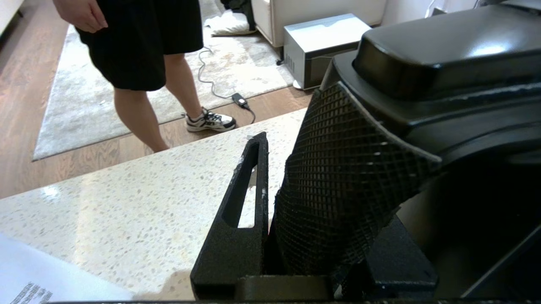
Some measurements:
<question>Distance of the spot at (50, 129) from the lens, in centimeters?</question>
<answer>I'd say 156.2 centimeters.</answer>
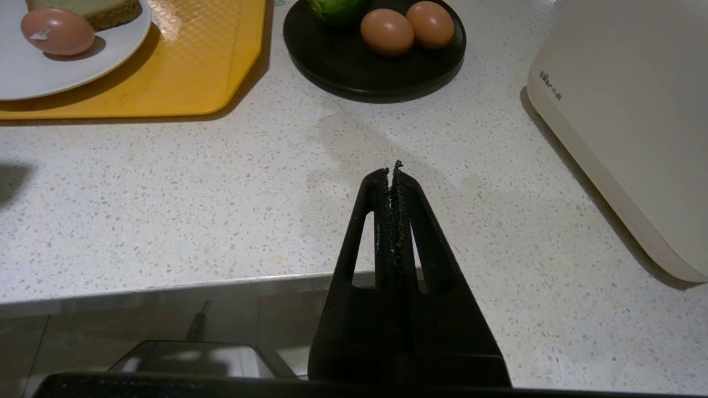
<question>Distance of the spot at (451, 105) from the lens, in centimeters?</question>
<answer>I'd say 38.0 centimeters.</answer>
